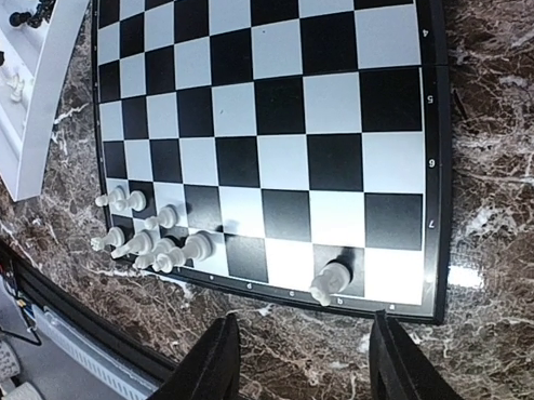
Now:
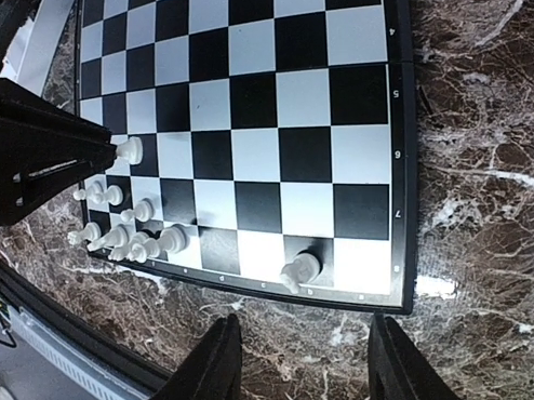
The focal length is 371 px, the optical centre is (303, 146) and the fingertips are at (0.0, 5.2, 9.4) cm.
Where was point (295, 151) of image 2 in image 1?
[325, 159]
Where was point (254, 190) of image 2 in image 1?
[282, 198]
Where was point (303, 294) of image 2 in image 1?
[333, 303]
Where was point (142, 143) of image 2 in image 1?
[164, 148]
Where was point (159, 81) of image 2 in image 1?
[180, 85]
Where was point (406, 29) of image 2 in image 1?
[441, 30]
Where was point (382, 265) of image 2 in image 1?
[413, 275]
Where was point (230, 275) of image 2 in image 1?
[258, 282]
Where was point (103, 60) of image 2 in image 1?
[121, 62]
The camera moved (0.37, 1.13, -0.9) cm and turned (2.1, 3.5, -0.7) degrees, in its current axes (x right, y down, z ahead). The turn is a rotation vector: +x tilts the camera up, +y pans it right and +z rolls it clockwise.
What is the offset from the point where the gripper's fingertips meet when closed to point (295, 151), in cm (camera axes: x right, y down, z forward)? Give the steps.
In image 1: (325, 159)
Lens distortion: small
Corrected for the turn = (325, 159) rotated by (-2.1, -3.5, 0.7) degrees = (302, 173)
Shift in y = 173 - 151 = 22 px
Pixels from centre = 173 - 146 = 27 px
Depth = (focal length * move down - pixels from centre * move ahead) / shift = (371 * 1.13 - 27 * (-0.9)) / 22 = (419.23 - (-24.3)) / 22 = 443.53 / 22 = 20.2 cm
Right of the camera = (x - centre x) * depth / focal length = (295 - 303) * 20.2 / 371 = -0.4 cm
Down from the camera = (y - centre y) * depth / focal length = (151 - 146) * 20.2 / 371 = 0.3 cm
From the fingertips = (right, down, depth) - fingertips = (-0.4, 0.3, 20.2) - (0.0, 5.2, 9.4) = (-0.4, -4.9, 10.8) cm
Between the fingers? no
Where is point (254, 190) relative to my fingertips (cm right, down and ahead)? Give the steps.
In image 1: (282, 198)
Lens distortion: small
Corrected for the turn = (282, 198) rotated by (-2.1, -3.5, 0.7) degrees = (258, 212)
Shift in y = 212 - 190 = 22 px
Pixels from centre = 212 - 146 = 66 px
Depth = (focal length * move down - pixels from centre * move ahead) / shift = (371 * 1.13 - 66 * (-0.9)) / 22 = (419.23 - (-59.4)) / 22 = 478.63 / 22 = 21.8 cm
Right of the camera = (x - centre x) * depth / focal length = (254 - 303) * 21.8 / 371 = -2.9 cm
Down from the camera = (y - centre y) * depth / focal length = (190 - 146) * 21.8 / 371 = 2.6 cm
From the fingertips = (right, down, depth) - fingertips = (-2.9, 2.6, 21.8) - (0.0, 5.2, 9.4) = (-2.9, -2.6, 12.4) cm
Between the fingers? no
